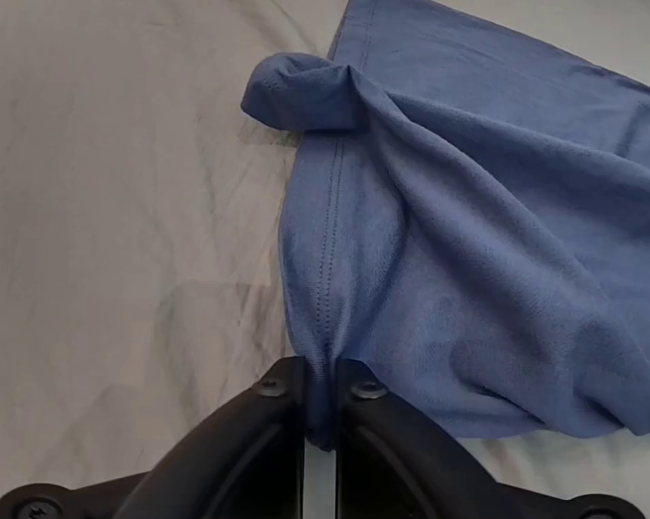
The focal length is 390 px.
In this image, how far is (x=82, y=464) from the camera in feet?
0.344

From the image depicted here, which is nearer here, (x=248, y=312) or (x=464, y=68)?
(x=248, y=312)

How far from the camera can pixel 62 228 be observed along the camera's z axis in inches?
5.51

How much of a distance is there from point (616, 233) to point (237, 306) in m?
0.198

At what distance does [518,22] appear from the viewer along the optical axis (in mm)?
289

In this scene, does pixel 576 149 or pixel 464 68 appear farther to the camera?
pixel 464 68

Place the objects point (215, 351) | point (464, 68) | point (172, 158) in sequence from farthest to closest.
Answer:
point (464, 68), point (172, 158), point (215, 351)

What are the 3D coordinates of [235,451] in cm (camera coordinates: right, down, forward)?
(-1.7, 3.9, 7.1)

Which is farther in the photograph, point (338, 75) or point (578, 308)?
point (338, 75)

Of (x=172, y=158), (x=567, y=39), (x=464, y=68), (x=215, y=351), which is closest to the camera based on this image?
(x=215, y=351)

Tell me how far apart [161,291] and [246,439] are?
0.260ft

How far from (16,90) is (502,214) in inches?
10.75

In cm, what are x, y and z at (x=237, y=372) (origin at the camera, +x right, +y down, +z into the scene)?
(-2.9, 3.9, 12.8)

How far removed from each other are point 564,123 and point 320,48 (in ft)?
0.557

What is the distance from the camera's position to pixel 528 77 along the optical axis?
23.6cm

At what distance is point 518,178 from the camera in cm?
17.9

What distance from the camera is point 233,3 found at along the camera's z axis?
22.9 cm

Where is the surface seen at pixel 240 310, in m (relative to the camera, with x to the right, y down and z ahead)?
(-0.030, 0.019, 0.138)

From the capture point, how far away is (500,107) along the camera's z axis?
213 mm

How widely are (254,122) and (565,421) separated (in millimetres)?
192

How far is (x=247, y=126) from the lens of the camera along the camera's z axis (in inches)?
6.96

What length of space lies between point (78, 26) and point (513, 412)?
336 mm

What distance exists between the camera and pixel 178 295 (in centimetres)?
13.7
